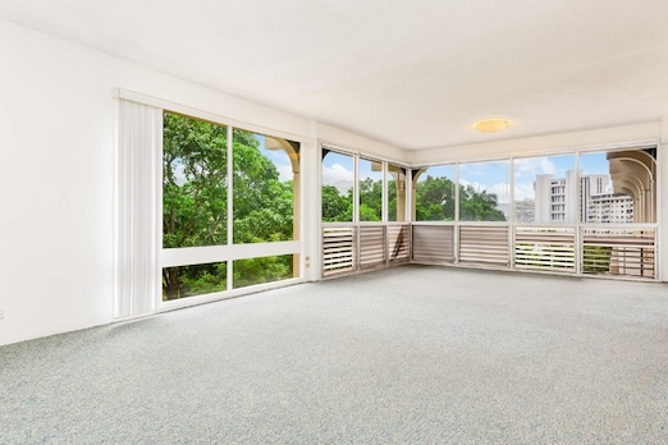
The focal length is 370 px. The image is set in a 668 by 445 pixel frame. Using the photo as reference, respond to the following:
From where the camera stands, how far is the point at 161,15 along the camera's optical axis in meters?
2.89

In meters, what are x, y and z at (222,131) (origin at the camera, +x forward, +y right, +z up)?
(4.97, -1.47, 1.22)

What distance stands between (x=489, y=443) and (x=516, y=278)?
4931 mm

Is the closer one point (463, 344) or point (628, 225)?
point (463, 344)

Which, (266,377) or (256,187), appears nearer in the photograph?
(266,377)

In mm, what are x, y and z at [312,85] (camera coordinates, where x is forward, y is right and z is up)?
(4268, -231, 1604)

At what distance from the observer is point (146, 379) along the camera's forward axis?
2306 millimetres

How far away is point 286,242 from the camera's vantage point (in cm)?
546

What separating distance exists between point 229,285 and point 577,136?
6175 millimetres

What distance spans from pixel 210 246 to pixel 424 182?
5.24 m

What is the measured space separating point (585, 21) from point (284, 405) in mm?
3428

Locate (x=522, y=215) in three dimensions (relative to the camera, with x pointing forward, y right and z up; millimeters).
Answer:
(6703, 3606, 136)

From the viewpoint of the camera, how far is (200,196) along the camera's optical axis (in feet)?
16.7

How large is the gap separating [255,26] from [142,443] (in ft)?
9.41

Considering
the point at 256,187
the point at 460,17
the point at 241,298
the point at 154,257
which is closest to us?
the point at 460,17

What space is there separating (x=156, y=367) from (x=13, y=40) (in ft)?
9.36

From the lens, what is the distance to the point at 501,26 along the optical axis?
281cm

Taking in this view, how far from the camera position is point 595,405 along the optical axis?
1756mm

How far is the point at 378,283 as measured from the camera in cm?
557

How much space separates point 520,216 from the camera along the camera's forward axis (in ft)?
22.1

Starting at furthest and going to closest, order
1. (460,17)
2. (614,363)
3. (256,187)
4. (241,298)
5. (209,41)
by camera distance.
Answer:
1. (256,187)
2. (241,298)
3. (209,41)
4. (460,17)
5. (614,363)

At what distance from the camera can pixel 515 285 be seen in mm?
5122

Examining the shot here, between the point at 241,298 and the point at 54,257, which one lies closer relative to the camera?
the point at 54,257
